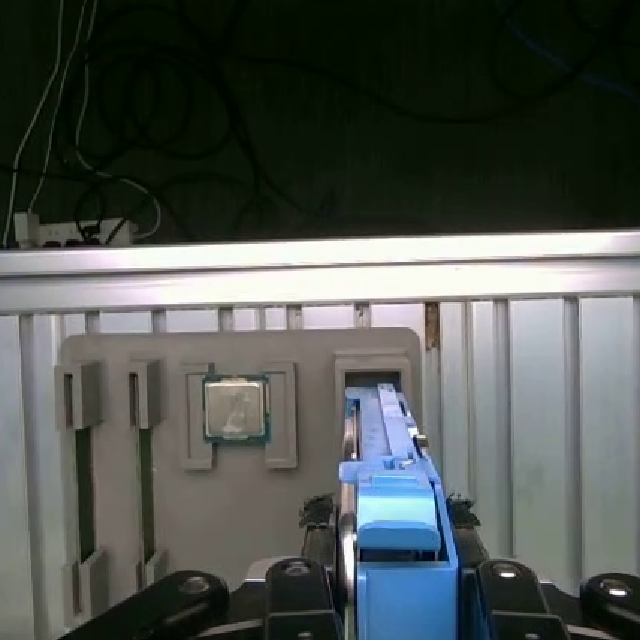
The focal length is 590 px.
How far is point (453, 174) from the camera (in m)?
1.15
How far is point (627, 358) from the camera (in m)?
0.34
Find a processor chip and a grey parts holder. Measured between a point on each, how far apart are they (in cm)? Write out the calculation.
Processor chip: pixel (234, 402), depth ≈ 32.5 cm
Grey parts holder: pixel (168, 497), depth ≈ 34.1 cm
Difference across the image ≈ 7.1 cm
Depth difference = 34.1 − 32.5 = 1.6 cm
Straight-line distance = √(difference across the image² + depth difference²) = √(7.1² + 1.6²) = 7.3 cm
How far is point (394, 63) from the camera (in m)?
1.15
